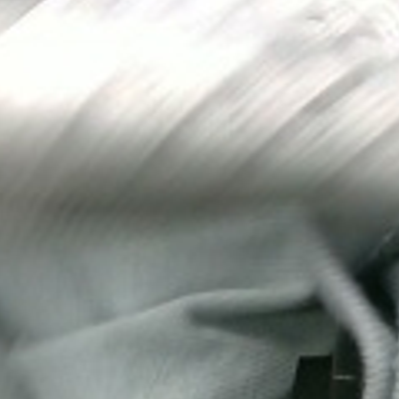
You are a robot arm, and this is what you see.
please estimate depth for pixel (54, 284)
(Unit: cm) Just the number. -> 12.1
Please report the distance between the lens and pixel (271, 224). (Unit: cm) Just the number. -> 9.5
what depth is pixel (221, 294) at
(Unit: cm) Just the number. -> 10.1
How far does the camera sit from pixel (97, 114)? (Unit: cm) Just the number. -> 9.4
